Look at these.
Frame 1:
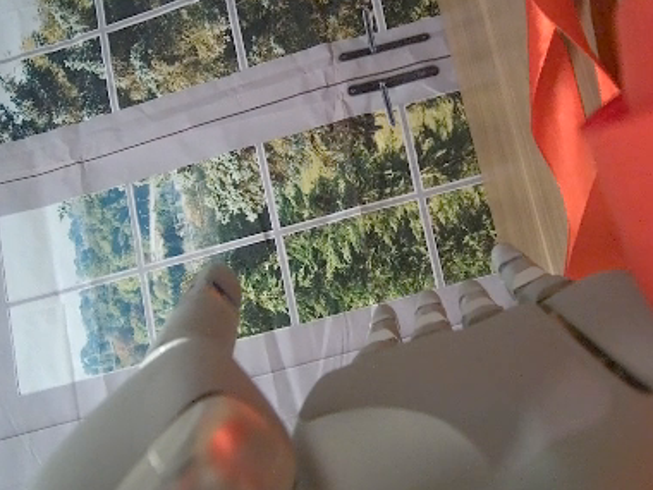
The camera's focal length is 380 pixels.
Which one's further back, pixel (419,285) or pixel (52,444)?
pixel (52,444)
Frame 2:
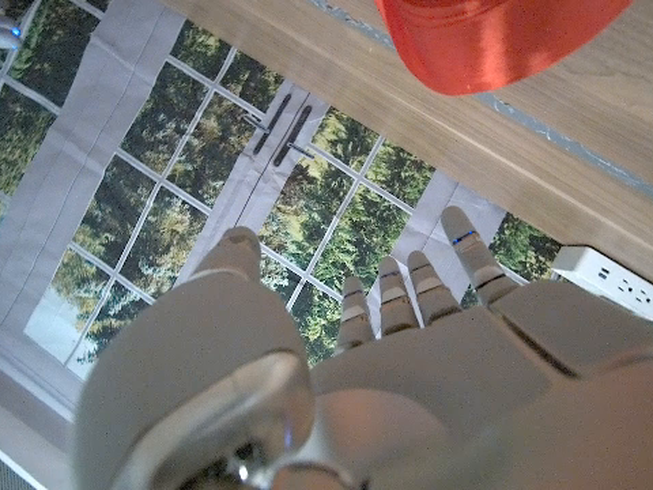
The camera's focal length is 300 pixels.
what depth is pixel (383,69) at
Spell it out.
thirty-six centimetres
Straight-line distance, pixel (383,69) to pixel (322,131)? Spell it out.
twenty-four centimetres
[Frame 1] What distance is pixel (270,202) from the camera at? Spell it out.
fifty-three centimetres
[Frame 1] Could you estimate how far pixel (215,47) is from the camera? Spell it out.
fifty-six centimetres
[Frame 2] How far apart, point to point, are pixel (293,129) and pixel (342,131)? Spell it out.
nine centimetres
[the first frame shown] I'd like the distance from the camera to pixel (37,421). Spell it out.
fifty-eight centimetres
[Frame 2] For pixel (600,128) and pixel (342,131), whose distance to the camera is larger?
pixel (342,131)
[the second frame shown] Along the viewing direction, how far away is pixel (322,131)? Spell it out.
fifty-eight centimetres
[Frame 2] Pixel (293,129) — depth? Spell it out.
fifty-nine centimetres
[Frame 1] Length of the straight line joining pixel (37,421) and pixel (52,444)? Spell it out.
four centimetres
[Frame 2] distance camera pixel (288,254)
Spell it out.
fifty-eight centimetres
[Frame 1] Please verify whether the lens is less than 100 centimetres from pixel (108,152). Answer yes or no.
yes
